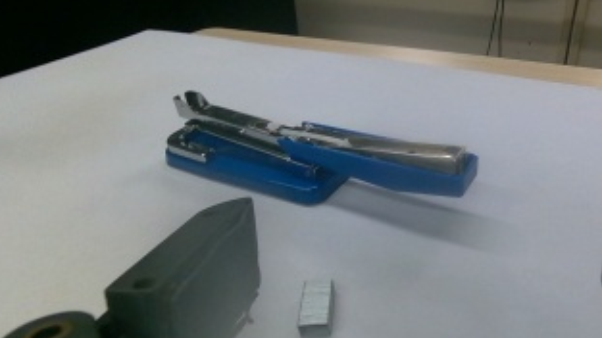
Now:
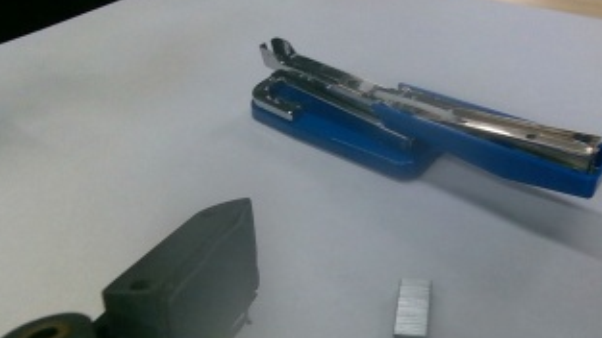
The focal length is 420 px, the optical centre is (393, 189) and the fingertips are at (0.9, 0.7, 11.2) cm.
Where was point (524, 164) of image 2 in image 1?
[407, 175]
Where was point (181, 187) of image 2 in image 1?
[92, 229]
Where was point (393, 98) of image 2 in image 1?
[297, 134]
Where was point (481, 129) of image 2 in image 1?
[372, 150]
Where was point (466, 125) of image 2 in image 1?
[359, 149]
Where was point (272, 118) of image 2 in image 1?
[186, 162]
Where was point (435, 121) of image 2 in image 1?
[333, 149]
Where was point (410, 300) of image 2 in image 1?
[313, 296]
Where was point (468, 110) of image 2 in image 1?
[360, 137]
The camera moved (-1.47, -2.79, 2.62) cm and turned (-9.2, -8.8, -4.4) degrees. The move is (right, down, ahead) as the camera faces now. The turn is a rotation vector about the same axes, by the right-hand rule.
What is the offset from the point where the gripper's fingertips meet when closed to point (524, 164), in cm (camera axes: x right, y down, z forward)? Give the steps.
In image 1: (407, 175)
Lens distortion: small
Corrected for the turn = (407, 175) rotated by (9.2, 8.8, 4.4) degrees = (477, 109)
Parallax in y = 109 - 164 = -55 px
Pixels from centre = 109 - 189 = -80 px
Depth = (focal length * move down - pixels from centre * move ahead) / parallax = (420 * (-2.79) - (-80) * 2.62) / (-55) = (-1171.8 - (-209.6)) / (-55) = -962.2 / (-55) = 17.5 cm
Right of the camera = (x - centre x) * depth / focal length = (524 - 393) * 17.5 / 420 = 5.5 cm
Down from the camera = (y - centre y) * depth / focal length = (164 - 189) * 17.5 / 420 = -1.0 cm
From the fingertips = (right, down, depth) - fingertips = (5.5, -1.0, 17.5) - (0.9, 0.7, 11.2) = (4.6, -1.7, 6.3) cm
Between the fingers? no
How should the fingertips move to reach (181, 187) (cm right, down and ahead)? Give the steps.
In image 1: (92, 229)
Lens distortion: small
Corrected for the turn = (92, 229) rotated by (9.2, 8.8, 4.4) degrees = (181, 142)
Parallax in y = 142 - 187 = -45 px
Pixels from centre = 142 - 189 = -47 px
Depth = (focal length * move down - pixels from centre * move ahead) / parallax = (420 * (-2.79) - (-47) * 2.62) / (-45) = (-1171.8 - (-123.14)) / (-45) = -1048.66 / (-45) = 23.3 cm
Right of the camera = (x - centre x) * depth / focal length = (181 - 393) * 23.3 / 420 = -11.8 cm
Down from the camera = (y - centre y) * depth / focal length = (187 - 189) * 23.3 / 420 = -0.1 cm
From the fingertips = (right, down, depth) - fingertips = (-11.8, -0.1, 23.3) - (0.9, 0.7, 11.2) = (-12.7, -0.8, 12.1) cm
Between the fingers? no
